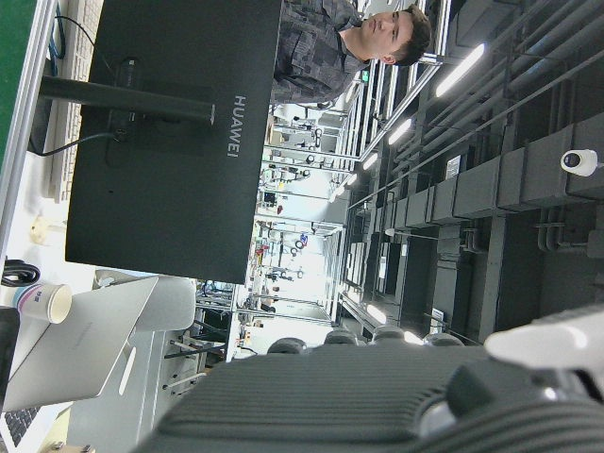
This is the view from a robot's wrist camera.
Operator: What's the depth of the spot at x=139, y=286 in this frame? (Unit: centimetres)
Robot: 95.8 centimetres
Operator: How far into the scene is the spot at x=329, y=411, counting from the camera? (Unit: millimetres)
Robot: 87 millimetres
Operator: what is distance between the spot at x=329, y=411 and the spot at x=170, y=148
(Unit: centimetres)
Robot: 70.5 centimetres
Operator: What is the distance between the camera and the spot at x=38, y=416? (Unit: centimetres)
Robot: 88.0 centimetres
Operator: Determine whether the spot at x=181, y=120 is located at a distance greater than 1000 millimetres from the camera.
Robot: Nope
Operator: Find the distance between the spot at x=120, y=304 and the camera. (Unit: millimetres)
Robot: 915 millimetres
